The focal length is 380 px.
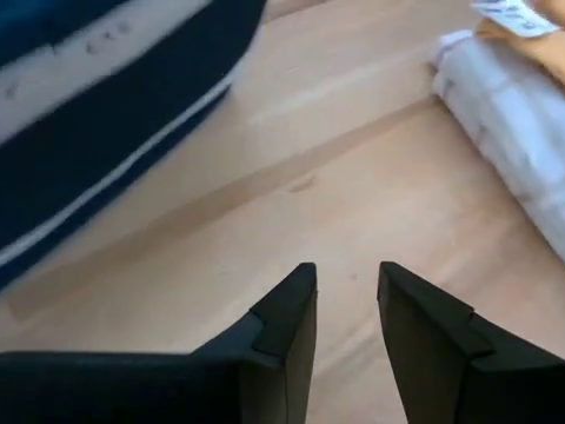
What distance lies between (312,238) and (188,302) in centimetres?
7.3

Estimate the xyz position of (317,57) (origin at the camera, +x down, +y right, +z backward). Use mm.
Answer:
(-112, 25, -275)

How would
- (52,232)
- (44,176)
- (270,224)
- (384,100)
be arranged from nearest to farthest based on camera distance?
(44,176) < (52,232) < (270,224) < (384,100)

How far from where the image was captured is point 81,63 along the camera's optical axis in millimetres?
102

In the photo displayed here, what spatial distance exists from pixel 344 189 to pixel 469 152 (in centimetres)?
10.3

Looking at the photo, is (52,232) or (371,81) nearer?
(52,232)

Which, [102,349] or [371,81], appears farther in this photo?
[371,81]

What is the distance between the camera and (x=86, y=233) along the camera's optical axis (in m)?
0.192

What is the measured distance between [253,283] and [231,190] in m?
0.055

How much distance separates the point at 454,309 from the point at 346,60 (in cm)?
24.4

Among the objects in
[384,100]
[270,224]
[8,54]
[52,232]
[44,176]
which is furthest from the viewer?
[384,100]

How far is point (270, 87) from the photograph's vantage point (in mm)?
254

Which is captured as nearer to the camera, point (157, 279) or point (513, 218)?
point (157, 279)

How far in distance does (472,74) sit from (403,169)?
0.070 metres

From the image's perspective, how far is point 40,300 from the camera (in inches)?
6.90

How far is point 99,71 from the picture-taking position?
4.34 inches

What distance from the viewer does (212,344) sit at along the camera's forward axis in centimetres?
6.3

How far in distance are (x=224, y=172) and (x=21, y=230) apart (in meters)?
0.102

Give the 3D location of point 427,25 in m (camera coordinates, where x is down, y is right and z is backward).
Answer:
(-0.159, 0.124, -0.317)

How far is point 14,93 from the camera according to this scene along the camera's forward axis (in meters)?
0.090

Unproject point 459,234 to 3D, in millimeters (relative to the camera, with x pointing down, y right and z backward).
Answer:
(14, 109, -228)

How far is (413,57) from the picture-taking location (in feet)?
0.967

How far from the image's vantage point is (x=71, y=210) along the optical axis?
16.7 centimetres
